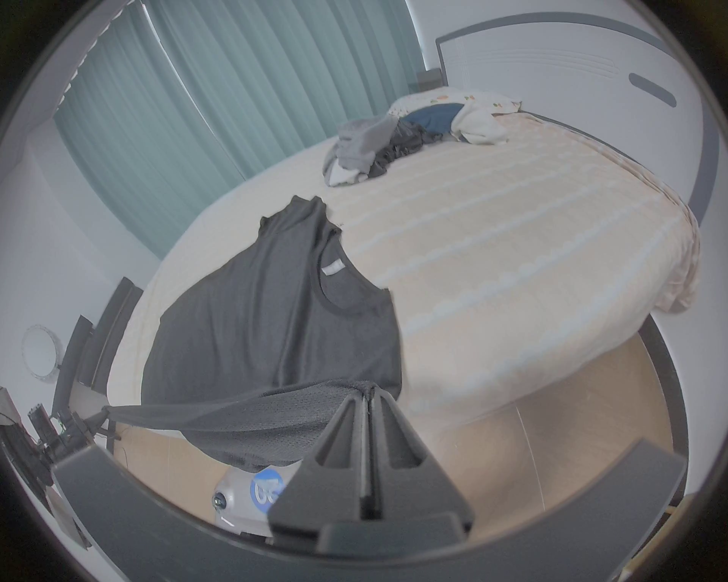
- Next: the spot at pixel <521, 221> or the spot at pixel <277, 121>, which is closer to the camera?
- the spot at pixel <521, 221>
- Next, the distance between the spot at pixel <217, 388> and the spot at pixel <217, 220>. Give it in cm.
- ~90.5cm
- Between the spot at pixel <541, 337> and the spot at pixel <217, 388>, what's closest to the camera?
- the spot at pixel <541, 337>
